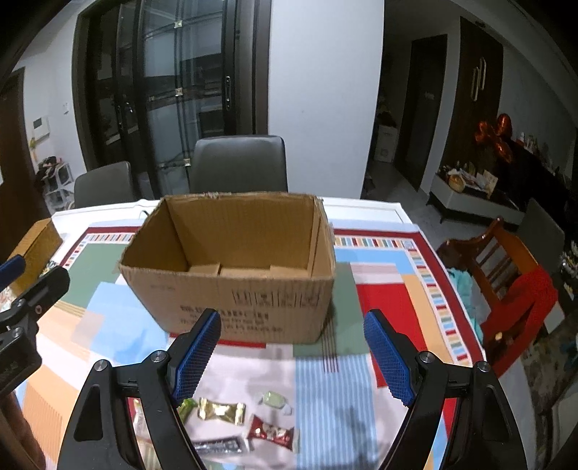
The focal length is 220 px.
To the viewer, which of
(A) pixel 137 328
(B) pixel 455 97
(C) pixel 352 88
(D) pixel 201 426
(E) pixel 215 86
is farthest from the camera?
(B) pixel 455 97

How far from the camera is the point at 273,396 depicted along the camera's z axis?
0.740 feet

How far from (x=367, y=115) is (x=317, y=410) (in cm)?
129.5

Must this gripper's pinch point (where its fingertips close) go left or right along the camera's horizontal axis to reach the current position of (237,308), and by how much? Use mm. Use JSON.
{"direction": "left", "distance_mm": 58}

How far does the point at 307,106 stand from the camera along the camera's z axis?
101.4cm

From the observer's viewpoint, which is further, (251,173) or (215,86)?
(215,86)

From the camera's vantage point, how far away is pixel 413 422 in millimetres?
42

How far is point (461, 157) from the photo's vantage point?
1733mm

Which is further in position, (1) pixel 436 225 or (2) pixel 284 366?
(1) pixel 436 225

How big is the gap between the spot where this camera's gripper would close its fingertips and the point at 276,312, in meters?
0.100

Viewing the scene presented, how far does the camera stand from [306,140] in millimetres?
1150

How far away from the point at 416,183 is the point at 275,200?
2.798 m

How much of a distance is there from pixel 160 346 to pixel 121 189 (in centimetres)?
68.3

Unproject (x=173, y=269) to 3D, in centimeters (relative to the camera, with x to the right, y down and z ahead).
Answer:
(-19.3, 3.4, 32.6)

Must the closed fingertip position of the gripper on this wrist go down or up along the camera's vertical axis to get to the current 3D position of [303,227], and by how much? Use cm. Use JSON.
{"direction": "up", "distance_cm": 6.7}

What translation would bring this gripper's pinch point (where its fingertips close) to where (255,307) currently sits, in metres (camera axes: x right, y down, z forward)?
(-0.038, 0.022, 0.086)

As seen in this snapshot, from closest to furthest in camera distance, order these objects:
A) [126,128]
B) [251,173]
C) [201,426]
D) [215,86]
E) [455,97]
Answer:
[201,426] → [251,173] → [215,86] → [126,128] → [455,97]

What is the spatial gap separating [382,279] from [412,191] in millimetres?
2521

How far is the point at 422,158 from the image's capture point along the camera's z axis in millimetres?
2231

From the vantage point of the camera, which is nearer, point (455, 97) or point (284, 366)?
point (284, 366)

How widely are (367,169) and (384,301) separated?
286.3cm

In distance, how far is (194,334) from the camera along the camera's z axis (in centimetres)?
8.6

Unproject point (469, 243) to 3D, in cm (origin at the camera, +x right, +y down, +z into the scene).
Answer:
(56.5, -1.7, 54.7)

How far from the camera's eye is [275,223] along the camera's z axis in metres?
0.322

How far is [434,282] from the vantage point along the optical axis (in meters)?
0.378

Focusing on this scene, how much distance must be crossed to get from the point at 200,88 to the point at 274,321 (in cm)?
140.9

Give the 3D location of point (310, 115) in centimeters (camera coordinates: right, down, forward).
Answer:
(9.6, -72.2, 105.0)
